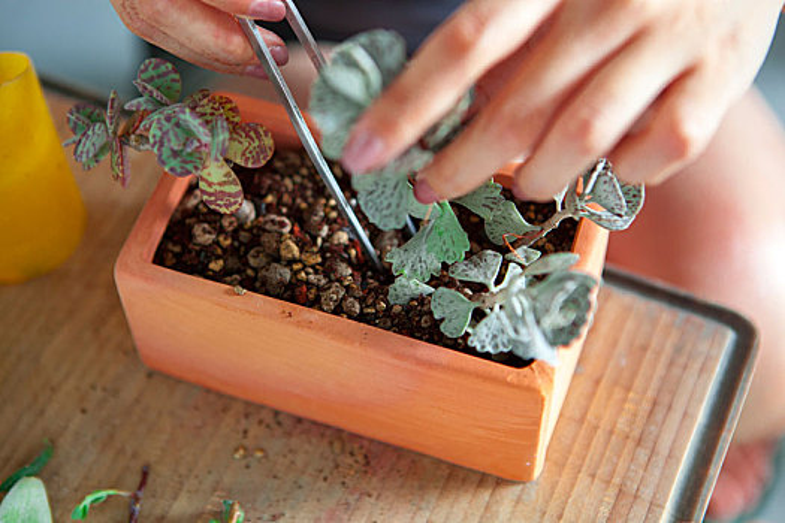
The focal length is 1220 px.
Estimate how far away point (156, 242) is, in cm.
44.4
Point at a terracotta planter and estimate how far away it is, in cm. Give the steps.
Position in the image: (340, 356)
Edges: (115, 275), (550, 428)
Apparent size = √((550 - 115)² + (428 - 275)²) = 461 px
Actual size ≈ 16.6 cm
Distance = focal length × actual size / apparent size = 1220 × 16.6 / 461 = 43.9 cm
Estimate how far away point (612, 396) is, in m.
0.48
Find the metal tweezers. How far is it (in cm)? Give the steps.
Position in the image: (299, 120)
Edges: (284, 0), (380, 269)
Apparent size = √((380 - 284)² + (269 - 0)²) = 286 px
Actual size ≈ 9.8 cm
Distance = focal length × actual size / apparent size = 1220 × 9.8 / 286 = 41.8 cm
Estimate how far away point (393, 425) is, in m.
0.46
